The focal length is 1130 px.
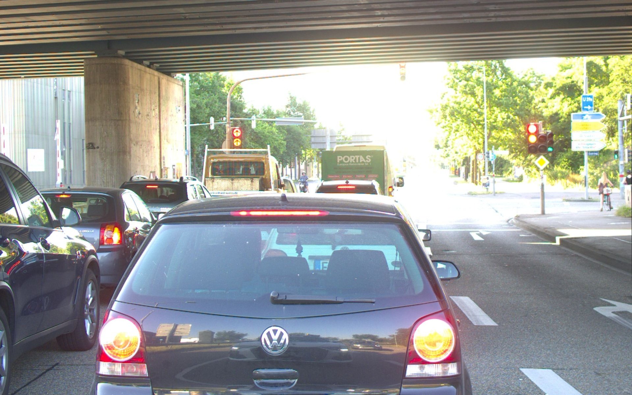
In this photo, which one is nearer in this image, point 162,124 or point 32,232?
point 32,232

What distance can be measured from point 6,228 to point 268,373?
3909 millimetres

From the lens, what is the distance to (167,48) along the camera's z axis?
30.6 meters

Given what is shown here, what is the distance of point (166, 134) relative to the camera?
111ft

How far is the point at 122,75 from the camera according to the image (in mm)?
30224

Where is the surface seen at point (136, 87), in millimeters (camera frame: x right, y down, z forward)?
(-4801, -2868, 30588)

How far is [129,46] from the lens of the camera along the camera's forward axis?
102 ft

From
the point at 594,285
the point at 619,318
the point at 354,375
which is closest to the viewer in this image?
the point at 354,375

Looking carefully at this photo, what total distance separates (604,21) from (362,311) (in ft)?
82.4

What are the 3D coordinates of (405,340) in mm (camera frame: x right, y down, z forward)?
(354, 563, 4339)

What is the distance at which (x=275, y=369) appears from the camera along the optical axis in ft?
14.1

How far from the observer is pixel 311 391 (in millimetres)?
4345

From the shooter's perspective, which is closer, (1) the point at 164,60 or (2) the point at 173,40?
(2) the point at 173,40

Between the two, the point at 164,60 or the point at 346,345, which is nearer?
the point at 346,345

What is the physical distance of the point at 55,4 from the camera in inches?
883

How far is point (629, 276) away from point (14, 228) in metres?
12.9

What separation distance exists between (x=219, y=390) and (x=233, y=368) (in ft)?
0.59

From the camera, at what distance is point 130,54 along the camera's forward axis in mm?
31017

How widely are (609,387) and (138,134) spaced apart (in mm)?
23377

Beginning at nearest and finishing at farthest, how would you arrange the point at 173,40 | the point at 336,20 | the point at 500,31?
the point at 336,20 < the point at 500,31 < the point at 173,40

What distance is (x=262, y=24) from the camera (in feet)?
85.7

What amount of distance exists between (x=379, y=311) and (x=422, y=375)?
0.97ft

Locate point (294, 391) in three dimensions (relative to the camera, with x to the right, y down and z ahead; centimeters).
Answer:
(-8, 76, 433)
